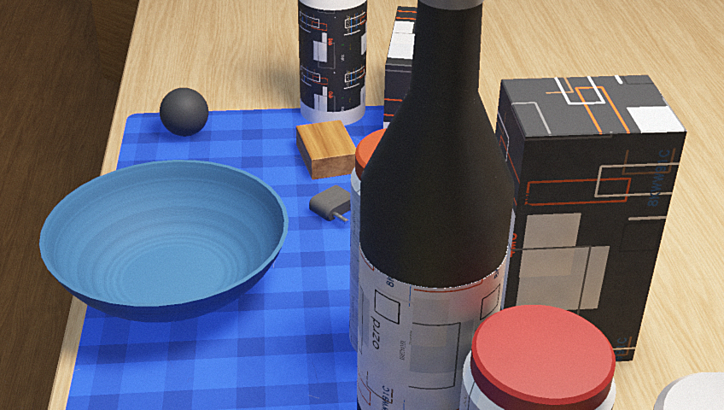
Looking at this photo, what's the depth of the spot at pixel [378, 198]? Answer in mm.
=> 466 mm
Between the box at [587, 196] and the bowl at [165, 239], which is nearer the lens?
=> The box
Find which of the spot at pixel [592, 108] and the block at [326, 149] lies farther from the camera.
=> The block at [326, 149]
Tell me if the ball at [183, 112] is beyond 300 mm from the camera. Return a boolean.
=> True
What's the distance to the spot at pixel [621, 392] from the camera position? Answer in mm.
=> 627 mm
